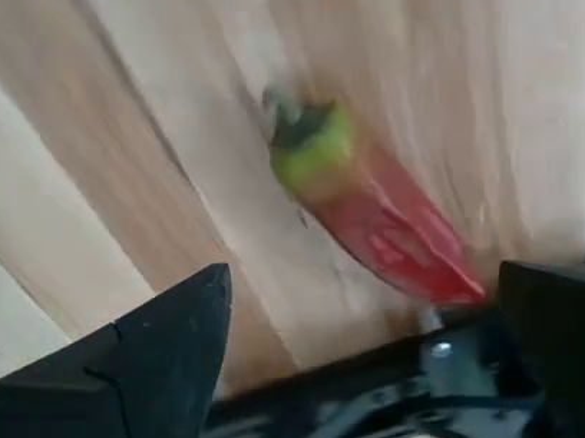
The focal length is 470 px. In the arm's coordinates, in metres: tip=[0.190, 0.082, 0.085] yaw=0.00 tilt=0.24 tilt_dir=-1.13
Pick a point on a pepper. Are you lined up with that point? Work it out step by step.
Pepper: pixel (352, 185)
Spot straight below the gripper: (336, 155)
Error right in the picture ≈ 0.006 m
Error up in the picture ≈ -0.013 m
Picture right, in the arm's axes = (cos(yaw), sin(yaw)) = (cos(0.00), sin(0.00)) = (1.000, 0.000)
Picture up, in the arm's axes = (-sin(yaw), cos(yaw)) = (0.000, 1.000)
Move = error right × picture right + error up × picture up = 0.006 × (1.000, 0.000) + (-0.013) × (0.000, 1.000) = (0.006, -0.013) m
Goal = tip + move = (0.190, 0.082) + (0.006, -0.013) = (0.196, 0.069) m
Distance to move = √(0.006² + (-0.013)²) = 0.014 m
Lined up (within 0.02 m)? 0.014 < 0.02, so yes
